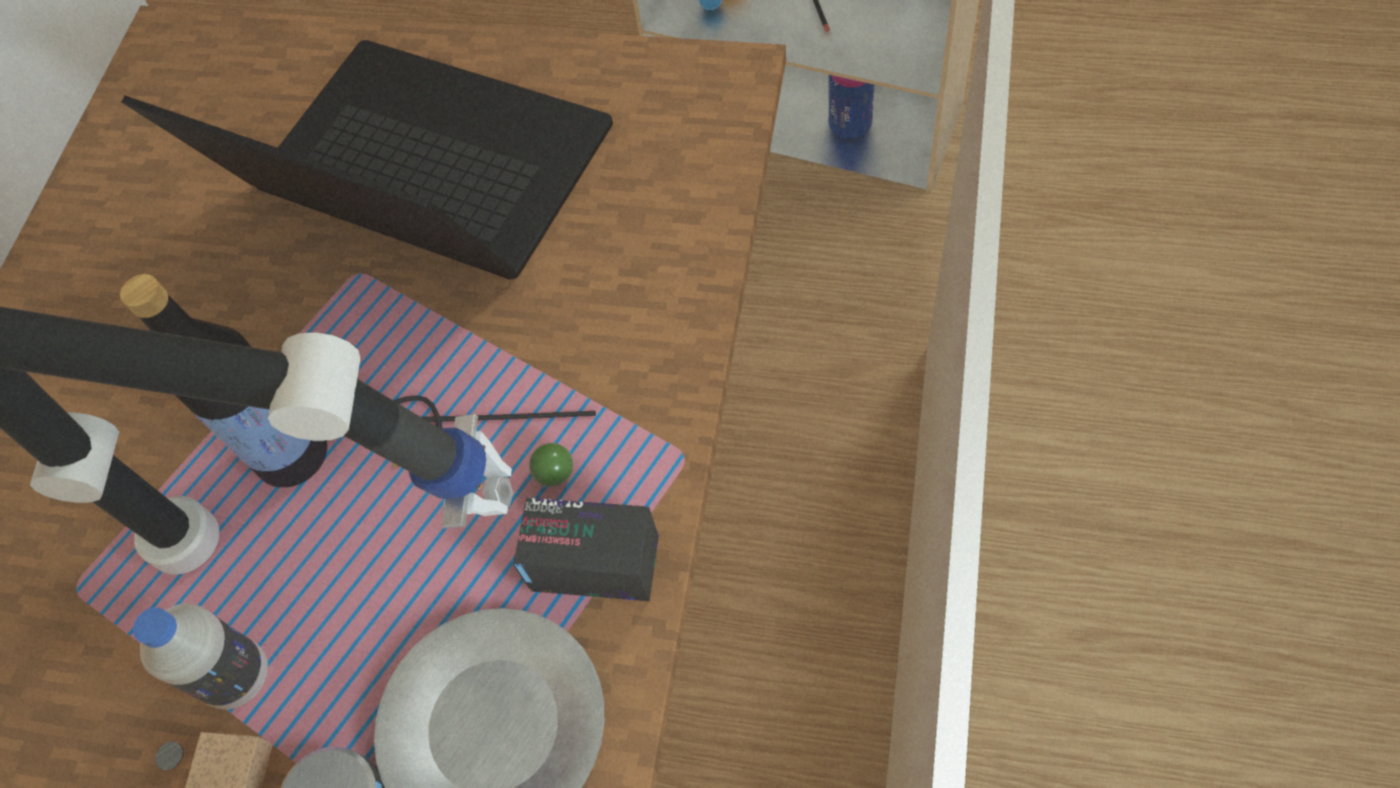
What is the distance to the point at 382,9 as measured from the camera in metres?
2.461

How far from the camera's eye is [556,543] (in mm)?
1031

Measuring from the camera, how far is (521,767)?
1.010m

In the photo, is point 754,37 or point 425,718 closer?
point 425,718

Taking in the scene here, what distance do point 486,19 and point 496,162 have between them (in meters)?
1.230

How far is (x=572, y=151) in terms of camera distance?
52.02 inches

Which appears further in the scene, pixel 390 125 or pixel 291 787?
pixel 390 125

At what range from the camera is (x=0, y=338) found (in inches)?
30.65

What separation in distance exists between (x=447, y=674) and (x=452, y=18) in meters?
1.746

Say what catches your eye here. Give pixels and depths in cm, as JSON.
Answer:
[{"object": "box", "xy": [587, 549], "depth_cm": 102.5}, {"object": "laptop", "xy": [423, 149], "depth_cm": 134.1}]

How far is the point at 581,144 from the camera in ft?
4.347

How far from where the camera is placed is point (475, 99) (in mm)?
1372

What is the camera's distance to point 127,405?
48.33 inches

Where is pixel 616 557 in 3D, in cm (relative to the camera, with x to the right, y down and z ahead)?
(-7.3, 14.3, 101.9)

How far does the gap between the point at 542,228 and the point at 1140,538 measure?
3.464 ft

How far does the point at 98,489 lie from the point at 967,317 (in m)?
0.728

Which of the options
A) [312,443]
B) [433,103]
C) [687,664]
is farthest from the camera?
[687,664]

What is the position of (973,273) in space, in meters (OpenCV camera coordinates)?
(0.225, -0.099, 0.958)
